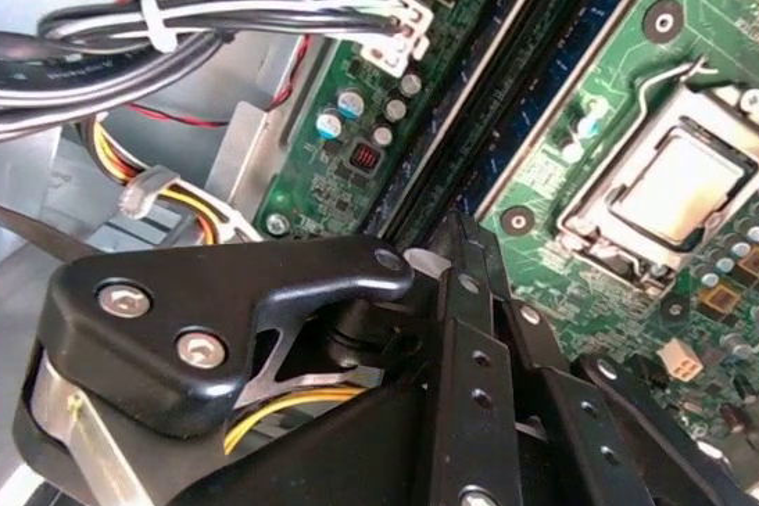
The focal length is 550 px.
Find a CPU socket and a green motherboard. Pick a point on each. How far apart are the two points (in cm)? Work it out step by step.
CPU socket: at (691, 162), depth ≈ 17.9 cm
Green motherboard: at (737, 204), depth ≈ 18.7 cm
Gap in the image plane ≈ 2.3 cm
Depth gap = 18.7 − 17.9 = 0.8 cm
Total distance = √(gap in the image plane² + depth gap²) = √(2.3² + 0.8²) = 2.4 cm
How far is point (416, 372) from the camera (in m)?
0.098
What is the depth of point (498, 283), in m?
0.140
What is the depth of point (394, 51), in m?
0.144
